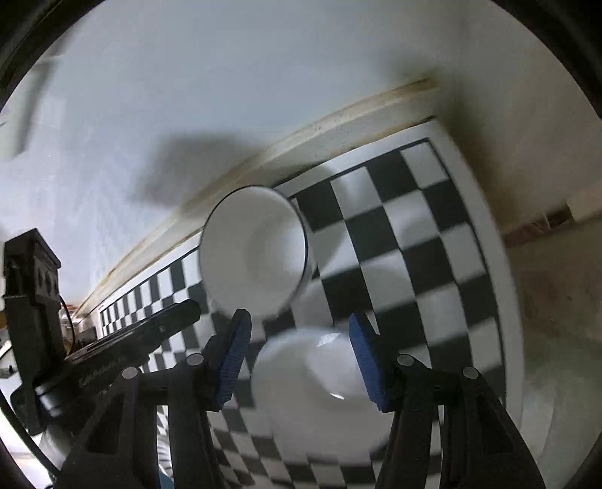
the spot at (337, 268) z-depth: 19.8 centimeters.
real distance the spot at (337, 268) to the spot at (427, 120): 16.5 centimeters.
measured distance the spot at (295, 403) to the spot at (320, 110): 26.6 centimeters.
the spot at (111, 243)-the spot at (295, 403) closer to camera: The spot at (295, 403).
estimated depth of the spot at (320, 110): 15.1 centimeters.
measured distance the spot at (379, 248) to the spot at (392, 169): 7.2 centimeters.
